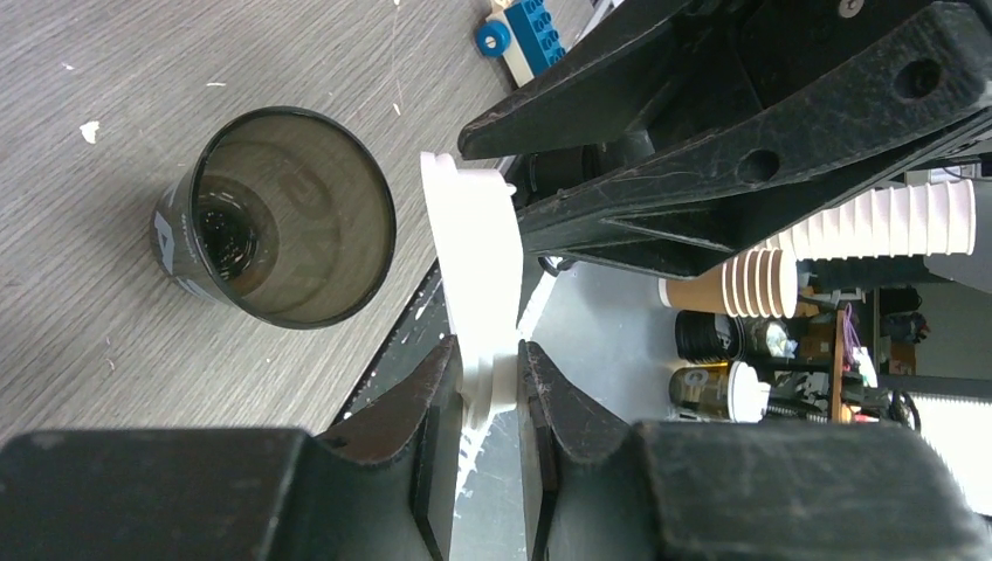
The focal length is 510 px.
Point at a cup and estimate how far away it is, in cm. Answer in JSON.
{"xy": [274, 222], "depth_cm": 28.0}
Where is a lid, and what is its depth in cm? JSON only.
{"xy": [749, 392], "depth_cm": 68.8}
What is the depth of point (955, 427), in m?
2.714
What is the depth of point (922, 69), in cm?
10.1
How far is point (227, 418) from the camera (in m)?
0.264
